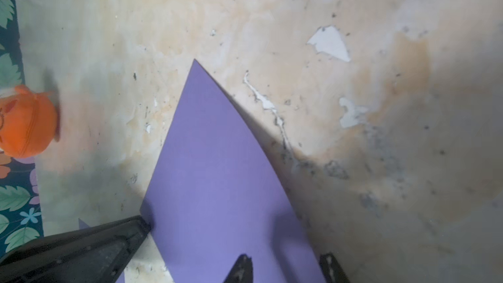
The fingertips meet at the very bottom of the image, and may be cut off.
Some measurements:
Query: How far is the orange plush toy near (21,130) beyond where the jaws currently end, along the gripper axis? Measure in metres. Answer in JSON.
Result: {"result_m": 0.205}
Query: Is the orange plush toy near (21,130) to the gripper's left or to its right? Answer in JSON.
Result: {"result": "left"}
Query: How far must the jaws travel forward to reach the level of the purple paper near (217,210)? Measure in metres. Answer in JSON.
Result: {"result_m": 0.043}
